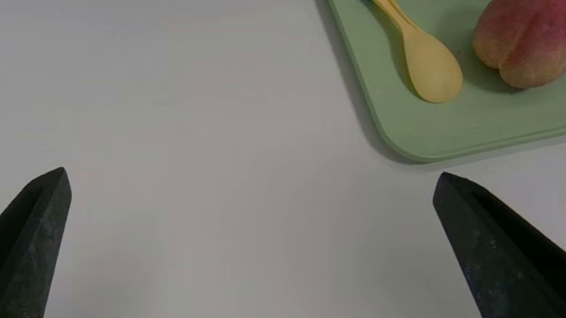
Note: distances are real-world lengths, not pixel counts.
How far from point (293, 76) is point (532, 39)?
15.9 cm

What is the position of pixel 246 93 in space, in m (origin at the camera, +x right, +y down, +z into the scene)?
(-0.028, -0.048, 0.372)

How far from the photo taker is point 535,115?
1.286 ft

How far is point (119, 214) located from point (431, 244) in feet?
0.689

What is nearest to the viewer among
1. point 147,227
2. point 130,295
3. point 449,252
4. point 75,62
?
point 130,295

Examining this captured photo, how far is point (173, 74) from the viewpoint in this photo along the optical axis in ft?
1.217

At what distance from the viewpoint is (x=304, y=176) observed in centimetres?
34.8

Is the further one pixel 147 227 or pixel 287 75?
pixel 287 75

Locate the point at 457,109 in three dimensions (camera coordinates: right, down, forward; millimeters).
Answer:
(126, -35, 385)

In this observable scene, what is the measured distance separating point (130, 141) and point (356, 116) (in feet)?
0.544

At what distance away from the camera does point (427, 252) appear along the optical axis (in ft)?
1.103

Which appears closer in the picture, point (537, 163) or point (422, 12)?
point (537, 163)

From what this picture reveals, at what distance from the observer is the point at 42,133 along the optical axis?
0.337 m

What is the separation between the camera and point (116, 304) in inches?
11.52

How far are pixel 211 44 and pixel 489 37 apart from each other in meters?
0.201

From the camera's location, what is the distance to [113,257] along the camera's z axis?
30.5cm

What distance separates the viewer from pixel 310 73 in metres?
0.387

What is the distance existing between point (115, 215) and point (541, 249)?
27.1 centimetres

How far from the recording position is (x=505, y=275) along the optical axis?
0.334 ft

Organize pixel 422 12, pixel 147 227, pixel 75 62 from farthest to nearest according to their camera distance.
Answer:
pixel 422 12 > pixel 75 62 > pixel 147 227

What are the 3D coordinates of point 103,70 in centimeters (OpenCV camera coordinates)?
(-13.7, -6.8, 36.5)

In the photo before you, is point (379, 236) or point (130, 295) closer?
point (130, 295)

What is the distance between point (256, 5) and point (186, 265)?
0.220 m
